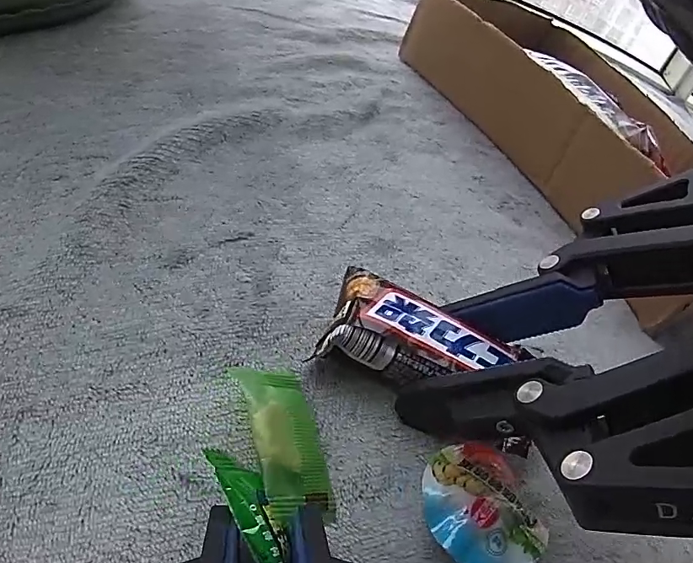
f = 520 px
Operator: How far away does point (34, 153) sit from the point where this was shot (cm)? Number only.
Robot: 18.1
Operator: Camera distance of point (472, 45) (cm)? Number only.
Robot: 28.8
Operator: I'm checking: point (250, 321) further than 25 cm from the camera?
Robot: No
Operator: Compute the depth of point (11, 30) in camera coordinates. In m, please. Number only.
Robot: 0.243
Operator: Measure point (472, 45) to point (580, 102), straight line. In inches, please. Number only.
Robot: 3.2
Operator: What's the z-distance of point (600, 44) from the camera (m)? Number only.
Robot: 0.719
